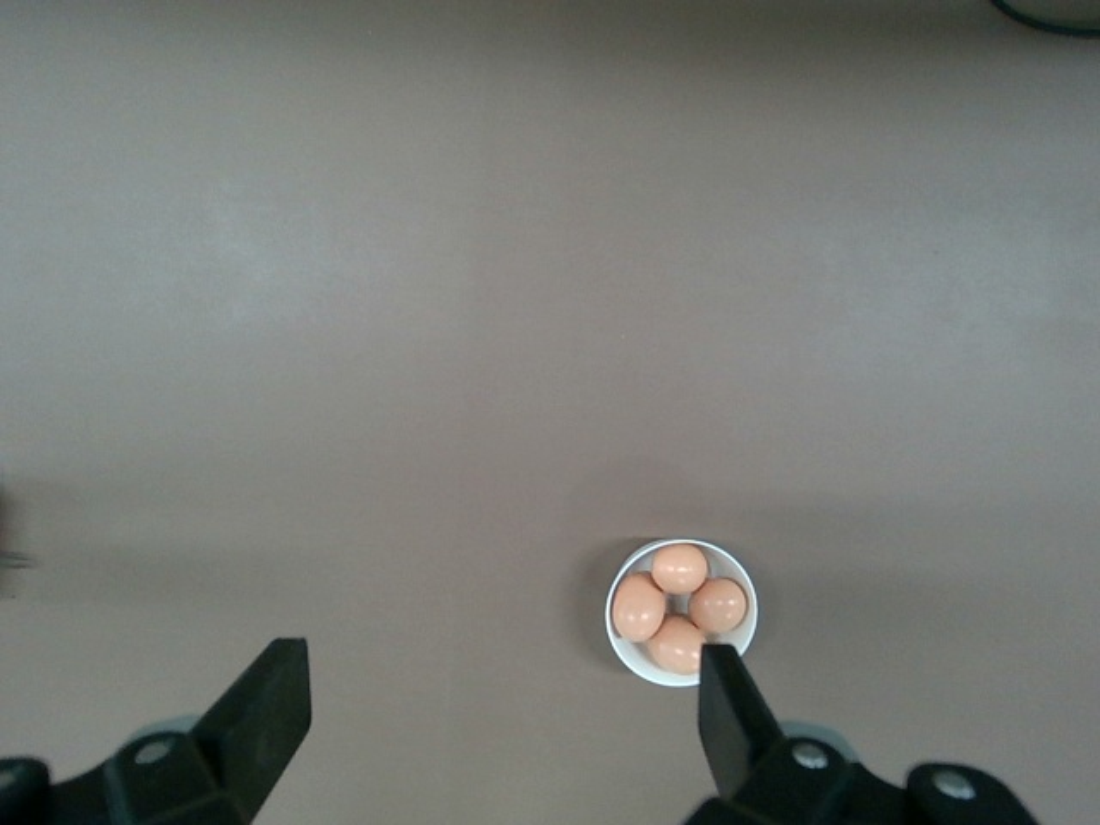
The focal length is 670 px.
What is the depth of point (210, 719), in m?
0.12
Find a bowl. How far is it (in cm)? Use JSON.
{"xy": [724, 566], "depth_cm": 53.1}
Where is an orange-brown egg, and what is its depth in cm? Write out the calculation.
Location: (640, 602)
Edge pixels: (638, 573), (638, 641)
Apparent size = 641 - 573 = 68 px
True size ~ 5.2 cm
Distance = focal length * true size / apparent size = 670 * 5.2 / 68 = 51.2 cm
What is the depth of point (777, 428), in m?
0.55
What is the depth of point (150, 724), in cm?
56.2
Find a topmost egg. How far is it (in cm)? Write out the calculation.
Location: (678, 562)
Edge pixels: (652, 568), (707, 568)
Apparent size = 707 - 652 = 55 px
True size ~ 4.4 cm
Distance = focal length * true size / apparent size = 670 * 4.4 / 55 = 53.6 cm
